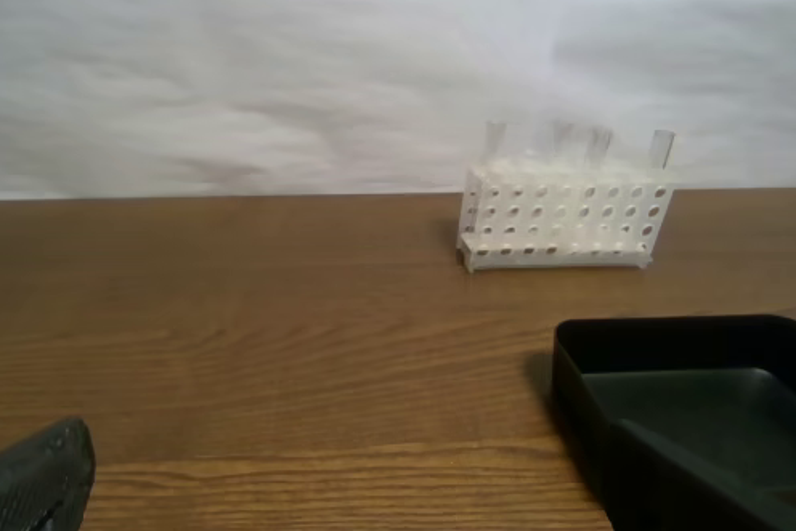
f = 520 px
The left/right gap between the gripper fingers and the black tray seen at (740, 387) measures 26.8 centimetres to the right.
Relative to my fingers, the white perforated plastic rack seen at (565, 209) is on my right.
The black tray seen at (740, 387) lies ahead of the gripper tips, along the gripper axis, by 21.6 centimetres.
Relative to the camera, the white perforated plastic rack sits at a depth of 46.7 centimetres.
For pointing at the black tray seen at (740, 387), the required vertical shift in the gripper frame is down.
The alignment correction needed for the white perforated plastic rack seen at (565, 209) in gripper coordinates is 18.9 centimetres to the right and 9.2 centimetres down.
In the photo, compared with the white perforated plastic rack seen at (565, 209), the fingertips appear lower.
